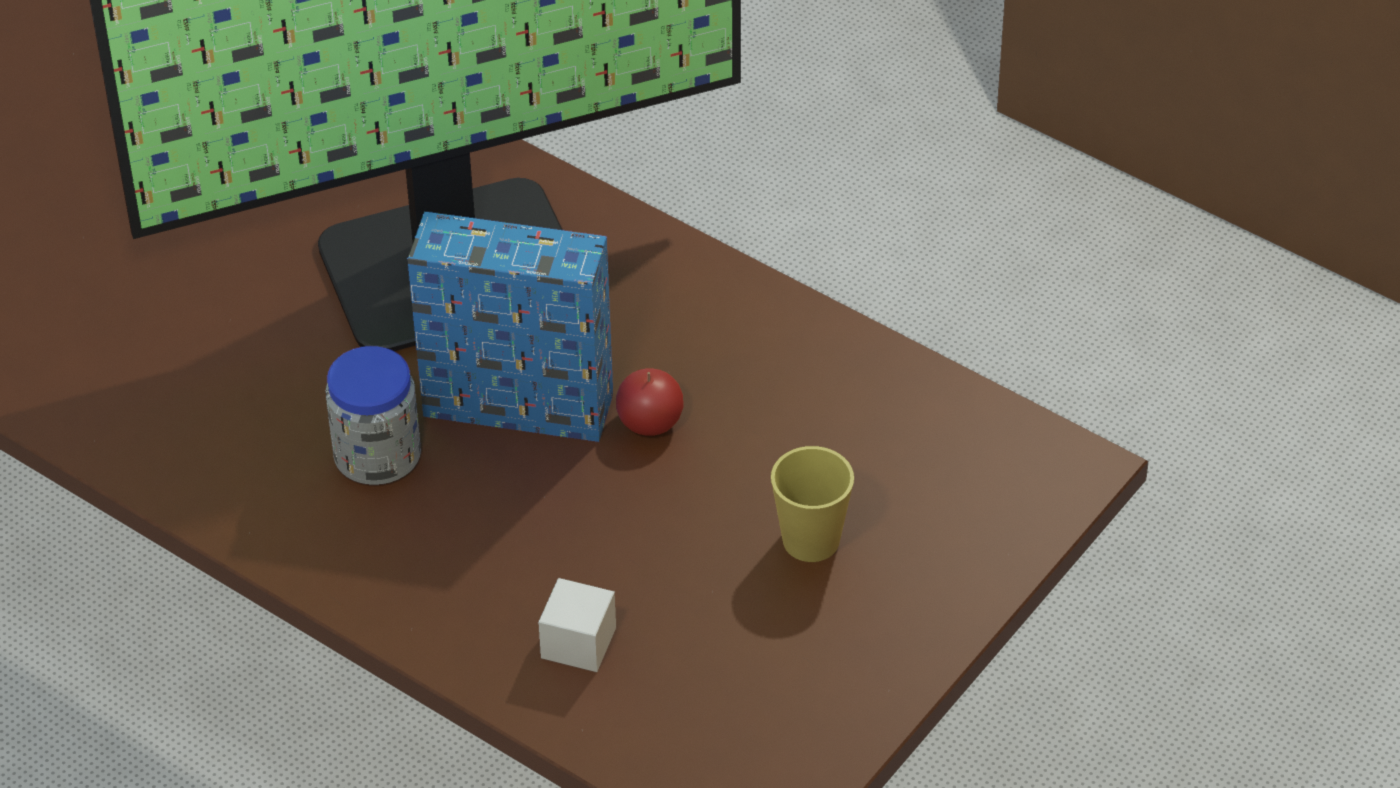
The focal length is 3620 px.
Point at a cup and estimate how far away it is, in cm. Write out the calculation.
Pixel: (812, 500)
Edges: (806, 447), (827, 557)
Span in pixels = sqrt((827 - 806)^2 + (557 - 447)^2) = 112 px
Actual span: about 9.6 cm
Depth = focal length * actual span / span in pixels = 3620 * 9.6 / 112 = 310.3 cm
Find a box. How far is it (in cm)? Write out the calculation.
Pixel: (512, 325)
Edges: (413, 313), (610, 340)
Span in pixels = sqrt((610 - 413)^2 + (340 - 313)^2) = 199 px
Actual span: about 17.2 cm
Depth = focal length * actual span / span in pixels = 3620 * 17.2 / 199 = 312.9 cm
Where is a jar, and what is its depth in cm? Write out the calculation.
Pixel: (373, 415)
Edges: (365, 347), (379, 483)
Span in pixels = sqrt((379 - 365)^2 + (483 - 347)^2) = 137 px
Actual span: about 12.2 cm
Depth = focal length * actual span / span in pixels = 3620 * 12.2 / 137 = 322.4 cm
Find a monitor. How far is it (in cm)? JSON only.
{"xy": [379, 109], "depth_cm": 317.7}
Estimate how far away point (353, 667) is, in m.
3.934
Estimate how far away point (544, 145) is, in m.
4.482
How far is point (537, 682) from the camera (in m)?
3.028
